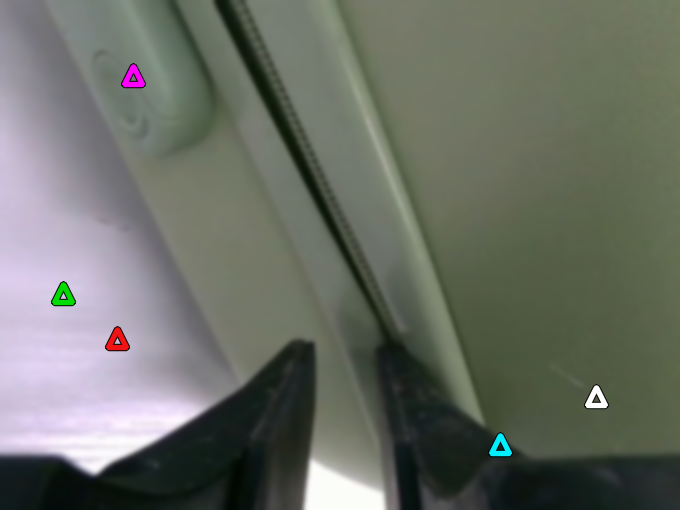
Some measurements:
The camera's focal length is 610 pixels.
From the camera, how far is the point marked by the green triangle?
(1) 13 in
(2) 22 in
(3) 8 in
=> 3
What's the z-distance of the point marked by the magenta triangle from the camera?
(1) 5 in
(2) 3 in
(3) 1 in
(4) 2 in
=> 1
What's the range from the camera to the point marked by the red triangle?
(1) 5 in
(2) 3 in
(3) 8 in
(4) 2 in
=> 3
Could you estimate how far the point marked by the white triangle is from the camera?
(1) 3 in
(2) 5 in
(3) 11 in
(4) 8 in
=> 2
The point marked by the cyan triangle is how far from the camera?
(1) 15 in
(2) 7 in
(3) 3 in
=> 3
